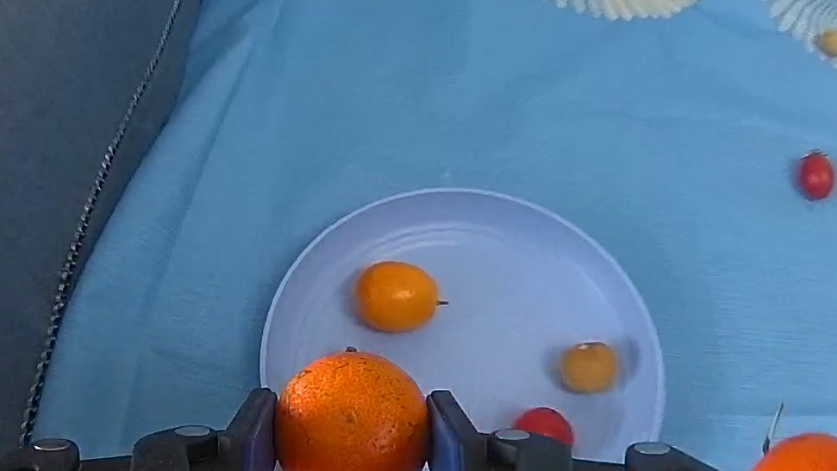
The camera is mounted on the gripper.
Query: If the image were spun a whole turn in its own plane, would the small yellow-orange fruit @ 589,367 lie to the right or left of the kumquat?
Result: Right.
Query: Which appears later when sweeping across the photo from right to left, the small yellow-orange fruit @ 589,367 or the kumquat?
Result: The kumquat.
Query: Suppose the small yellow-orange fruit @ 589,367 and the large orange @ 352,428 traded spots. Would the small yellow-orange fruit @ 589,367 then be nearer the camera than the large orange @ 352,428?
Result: Yes.
